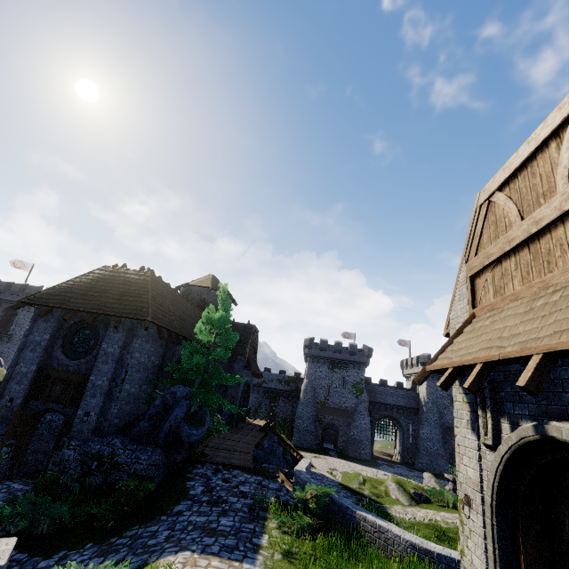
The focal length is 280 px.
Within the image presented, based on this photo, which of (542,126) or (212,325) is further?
(212,325)

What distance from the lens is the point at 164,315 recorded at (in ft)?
53.2

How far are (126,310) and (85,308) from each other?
82.6 inches

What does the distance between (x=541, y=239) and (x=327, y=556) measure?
849 centimetres

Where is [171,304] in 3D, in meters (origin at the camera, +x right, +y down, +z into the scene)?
(-7.24, 1.28, 18.17)

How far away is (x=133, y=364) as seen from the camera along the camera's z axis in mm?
13906

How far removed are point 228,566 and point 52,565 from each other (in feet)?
16.7

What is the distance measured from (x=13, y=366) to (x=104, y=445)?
643 centimetres

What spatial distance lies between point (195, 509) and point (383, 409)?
154ft

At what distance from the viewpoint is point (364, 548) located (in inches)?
296

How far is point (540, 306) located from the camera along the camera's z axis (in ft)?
14.8

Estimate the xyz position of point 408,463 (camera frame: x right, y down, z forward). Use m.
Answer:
(20.18, 29.14, 46.28)

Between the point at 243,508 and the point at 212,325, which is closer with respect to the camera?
the point at 243,508

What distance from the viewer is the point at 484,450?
5754 mm

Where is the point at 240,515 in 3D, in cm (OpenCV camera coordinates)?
(-136, 715, 882)

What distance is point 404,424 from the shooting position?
48.3 meters

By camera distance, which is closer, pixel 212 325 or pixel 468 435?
pixel 468 435

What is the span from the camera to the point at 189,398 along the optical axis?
13859mm

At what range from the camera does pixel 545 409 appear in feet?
14.6

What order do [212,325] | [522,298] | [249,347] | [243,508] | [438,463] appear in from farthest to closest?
[438,463] → [249,347] → [212,325] → [243,508] → [522,298]

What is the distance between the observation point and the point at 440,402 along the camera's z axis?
4622cm

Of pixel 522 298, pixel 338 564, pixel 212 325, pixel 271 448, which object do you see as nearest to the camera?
pixel 522 298

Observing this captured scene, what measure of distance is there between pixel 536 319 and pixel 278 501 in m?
10.2
